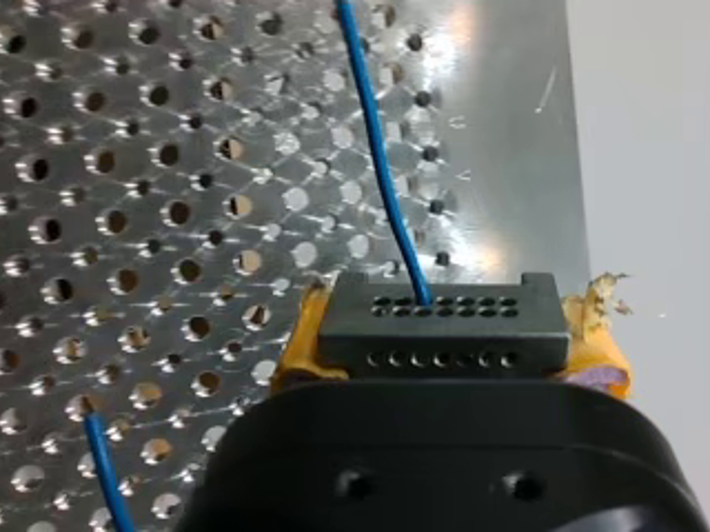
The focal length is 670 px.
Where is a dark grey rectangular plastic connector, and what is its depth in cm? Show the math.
Position in the image: (491, 329)
Opposite edges: (322, 325), (564, 325)
Span in pixels = 564 - 322 = 242 px
True span: about 4.3 cm
Depth = focal length * true span / span in pixels = 670 * 4.3 / 242 = 11.9 cm
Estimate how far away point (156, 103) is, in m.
0.221
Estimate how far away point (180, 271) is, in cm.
22.9
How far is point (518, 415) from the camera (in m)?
0.085
